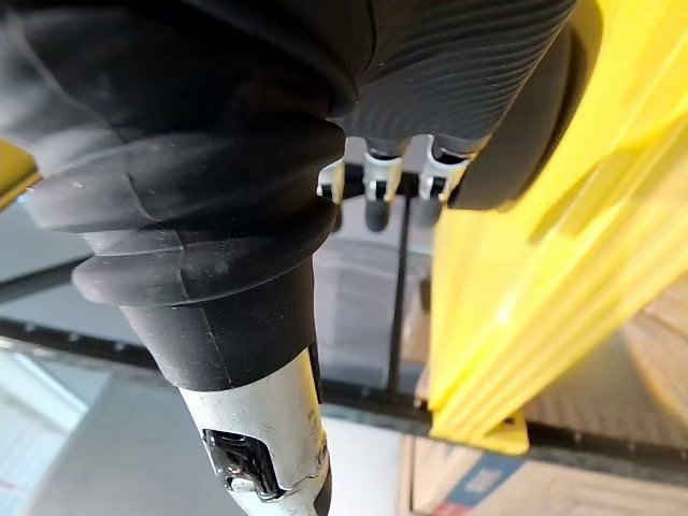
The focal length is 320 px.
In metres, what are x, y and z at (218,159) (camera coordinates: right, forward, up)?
(-0.017, 0.047, 0.016)

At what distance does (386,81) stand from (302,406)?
82 mm

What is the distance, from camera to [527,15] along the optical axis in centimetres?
6.1

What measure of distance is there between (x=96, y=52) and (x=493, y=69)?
75 mm

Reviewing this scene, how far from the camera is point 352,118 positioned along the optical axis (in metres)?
0.092

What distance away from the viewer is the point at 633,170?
133 millimetres

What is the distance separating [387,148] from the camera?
14.4 centimetres

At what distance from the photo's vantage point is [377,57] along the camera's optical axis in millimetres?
63

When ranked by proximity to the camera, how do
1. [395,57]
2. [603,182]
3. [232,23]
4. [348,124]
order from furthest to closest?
1. [603,182]
2. [348,124]
3. [395,57]
4. [232,23]

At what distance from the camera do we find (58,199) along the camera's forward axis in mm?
50

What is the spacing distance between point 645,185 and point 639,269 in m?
0.059

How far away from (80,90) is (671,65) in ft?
0.571

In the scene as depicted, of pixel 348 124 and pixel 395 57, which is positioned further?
pixel 348 124

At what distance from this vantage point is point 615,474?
0.392 meters

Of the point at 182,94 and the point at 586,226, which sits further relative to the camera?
the point at 586,226

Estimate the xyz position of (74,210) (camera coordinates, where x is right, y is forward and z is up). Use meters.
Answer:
(-0.041, 0.051, 0.010)

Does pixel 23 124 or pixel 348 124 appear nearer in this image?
pixel 23 124

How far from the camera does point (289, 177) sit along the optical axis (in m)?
0.056

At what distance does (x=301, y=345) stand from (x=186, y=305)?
30 mm

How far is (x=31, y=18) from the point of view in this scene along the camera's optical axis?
1.44 inches

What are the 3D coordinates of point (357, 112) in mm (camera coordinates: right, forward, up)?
(6, 88, 43)

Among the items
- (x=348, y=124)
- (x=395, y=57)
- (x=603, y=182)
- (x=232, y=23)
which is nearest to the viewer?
(x=232, y=23)

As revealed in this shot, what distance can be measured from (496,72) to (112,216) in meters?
0.083
